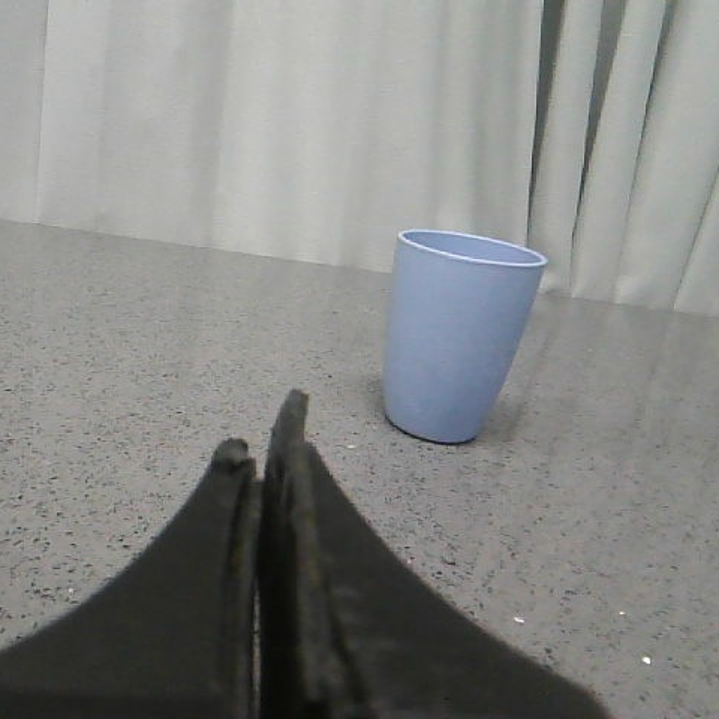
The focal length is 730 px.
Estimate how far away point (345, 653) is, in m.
0.07
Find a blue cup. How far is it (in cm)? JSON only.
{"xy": [463, 288], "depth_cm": 36.3}
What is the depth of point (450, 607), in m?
0.07
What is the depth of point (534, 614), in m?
0.27
